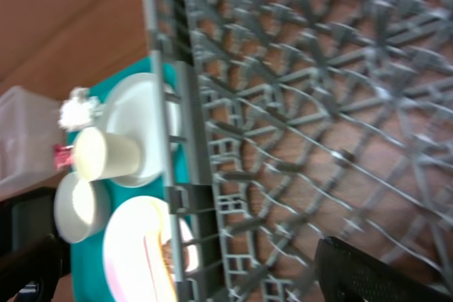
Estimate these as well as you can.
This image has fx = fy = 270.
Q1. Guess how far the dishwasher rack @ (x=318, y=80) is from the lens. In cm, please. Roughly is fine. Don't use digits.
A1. Twenty-nine centimetres

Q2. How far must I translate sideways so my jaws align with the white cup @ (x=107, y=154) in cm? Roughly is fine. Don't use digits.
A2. Left eleven centimetres

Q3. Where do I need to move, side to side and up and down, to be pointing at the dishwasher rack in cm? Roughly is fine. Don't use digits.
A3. Right fourteen centimetres, up two centimetres

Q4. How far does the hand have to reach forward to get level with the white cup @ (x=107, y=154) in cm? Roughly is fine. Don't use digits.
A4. Twenty-six centimetres

